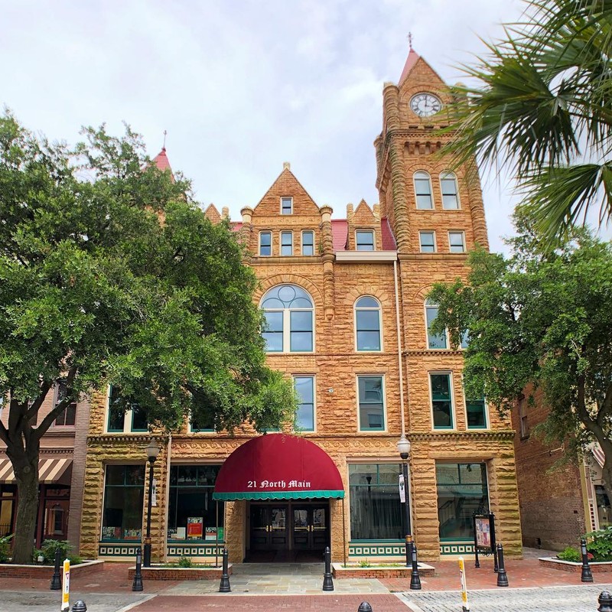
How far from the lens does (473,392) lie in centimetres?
1697

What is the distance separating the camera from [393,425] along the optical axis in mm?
23625

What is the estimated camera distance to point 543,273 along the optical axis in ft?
53.2

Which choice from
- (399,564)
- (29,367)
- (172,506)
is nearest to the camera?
(29,367)

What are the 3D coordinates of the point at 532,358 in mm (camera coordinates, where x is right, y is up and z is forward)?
(6466, -1494, 16781)

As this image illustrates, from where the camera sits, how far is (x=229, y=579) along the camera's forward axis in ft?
54.3

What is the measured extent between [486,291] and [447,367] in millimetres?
7049

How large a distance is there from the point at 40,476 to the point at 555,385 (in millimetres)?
18812

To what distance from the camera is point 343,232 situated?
1102 inches

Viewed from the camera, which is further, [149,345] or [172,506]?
[172,506]

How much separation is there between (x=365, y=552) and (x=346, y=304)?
985 cm

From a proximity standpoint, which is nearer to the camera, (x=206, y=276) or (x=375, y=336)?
(x=206, y=276)

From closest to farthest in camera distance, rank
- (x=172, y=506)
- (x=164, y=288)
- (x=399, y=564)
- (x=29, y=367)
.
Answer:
(x=29, y=367), (x=164, y=288), (x=399, y=564), (x=172, y=506)

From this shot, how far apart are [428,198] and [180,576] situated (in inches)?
733

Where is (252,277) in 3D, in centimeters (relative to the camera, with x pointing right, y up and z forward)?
(-166, 88, 1812)

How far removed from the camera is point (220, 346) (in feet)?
50.9

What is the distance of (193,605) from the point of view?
13.6 m

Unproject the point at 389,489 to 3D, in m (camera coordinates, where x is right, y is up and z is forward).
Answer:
(3.31, -7.26, 23.23)

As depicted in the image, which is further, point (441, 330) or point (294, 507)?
point (294, 507)

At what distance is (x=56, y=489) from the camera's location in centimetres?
2397

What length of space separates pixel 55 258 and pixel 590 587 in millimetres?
15466

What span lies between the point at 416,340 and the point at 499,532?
7959 mm

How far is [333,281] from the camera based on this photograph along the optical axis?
82.9 feet
